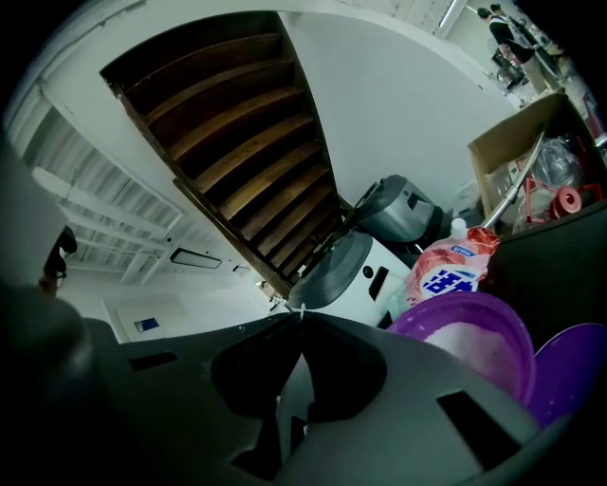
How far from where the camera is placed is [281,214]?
142.4 cm

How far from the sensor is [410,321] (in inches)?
5.76

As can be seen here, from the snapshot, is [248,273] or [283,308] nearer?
[283,308]

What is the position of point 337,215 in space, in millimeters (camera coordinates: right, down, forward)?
(518, -387, 2050)

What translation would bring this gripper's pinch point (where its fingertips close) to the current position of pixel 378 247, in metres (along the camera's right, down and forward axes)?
(0.381, -0.029, 0.540)

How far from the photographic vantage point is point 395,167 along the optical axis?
3.352 ft

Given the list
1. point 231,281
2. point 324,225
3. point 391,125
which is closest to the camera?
point 391,125

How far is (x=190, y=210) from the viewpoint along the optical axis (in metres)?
1.29

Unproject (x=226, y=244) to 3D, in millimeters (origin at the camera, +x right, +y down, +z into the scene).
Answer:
(-1676, 48, 2951)

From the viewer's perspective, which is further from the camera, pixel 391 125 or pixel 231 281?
pixel 231 281

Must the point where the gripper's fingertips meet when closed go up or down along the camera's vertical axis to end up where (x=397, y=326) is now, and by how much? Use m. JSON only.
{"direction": "down", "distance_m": 0.058}

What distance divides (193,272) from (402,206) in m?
3.54

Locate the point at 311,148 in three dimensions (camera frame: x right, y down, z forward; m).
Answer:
(0.096, -0.934, 1.274)

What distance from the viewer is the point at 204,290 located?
243.3cm

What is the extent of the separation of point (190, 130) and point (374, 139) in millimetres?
1374

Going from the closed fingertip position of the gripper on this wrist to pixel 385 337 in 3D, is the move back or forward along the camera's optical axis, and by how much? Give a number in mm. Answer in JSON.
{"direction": "back", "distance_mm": 49}

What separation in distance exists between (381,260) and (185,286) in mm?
2870

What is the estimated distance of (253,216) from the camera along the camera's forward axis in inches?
50.52

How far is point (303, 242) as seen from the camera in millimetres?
1843

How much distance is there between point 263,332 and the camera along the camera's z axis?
0.07 meters

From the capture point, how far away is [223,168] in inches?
34.32

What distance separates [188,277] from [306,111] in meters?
3.19

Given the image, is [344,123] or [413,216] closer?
[413,216]

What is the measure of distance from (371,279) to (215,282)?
3610 mm

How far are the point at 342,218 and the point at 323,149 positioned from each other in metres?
1.08

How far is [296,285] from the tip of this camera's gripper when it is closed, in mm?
729

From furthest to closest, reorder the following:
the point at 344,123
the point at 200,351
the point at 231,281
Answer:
the point at 231,281, the point at 344,123, the point at 200,351
